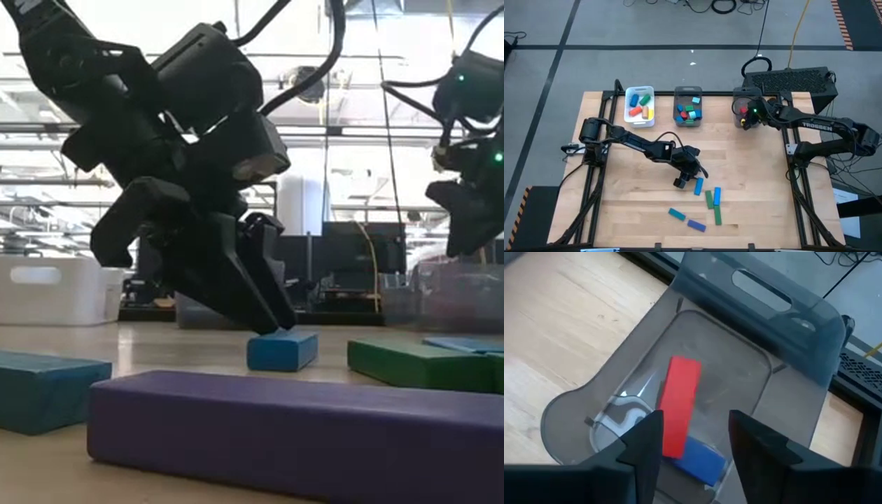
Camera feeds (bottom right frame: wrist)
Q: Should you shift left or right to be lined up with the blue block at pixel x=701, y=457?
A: Right.
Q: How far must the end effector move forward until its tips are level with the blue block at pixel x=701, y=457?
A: 57 millimetres.
